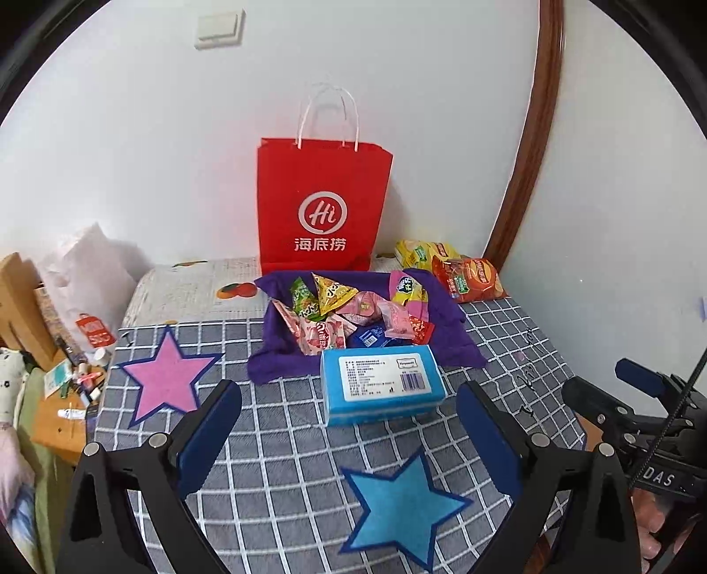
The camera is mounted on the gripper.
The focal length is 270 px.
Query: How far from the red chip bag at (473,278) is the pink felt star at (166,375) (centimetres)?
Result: Around 63.0 cm
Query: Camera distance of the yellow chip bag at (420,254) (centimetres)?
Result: Around 60.5 cm
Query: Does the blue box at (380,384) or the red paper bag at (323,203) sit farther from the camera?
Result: The red paper bag
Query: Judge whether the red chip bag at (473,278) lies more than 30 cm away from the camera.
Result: Yep
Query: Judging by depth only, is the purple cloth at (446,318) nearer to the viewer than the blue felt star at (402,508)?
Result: Nope
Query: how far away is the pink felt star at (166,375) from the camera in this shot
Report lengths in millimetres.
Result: Around 336 mm
